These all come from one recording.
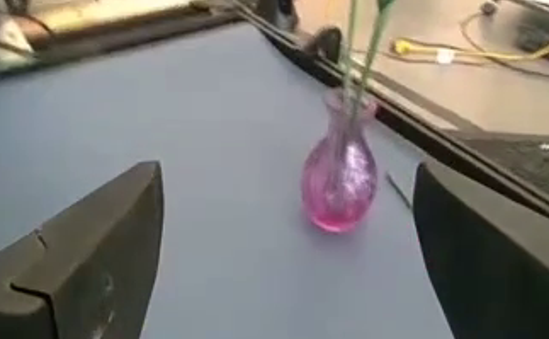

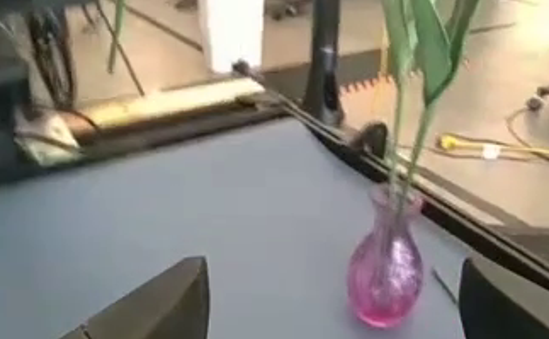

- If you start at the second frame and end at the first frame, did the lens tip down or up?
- down
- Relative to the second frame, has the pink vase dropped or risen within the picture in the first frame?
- risen
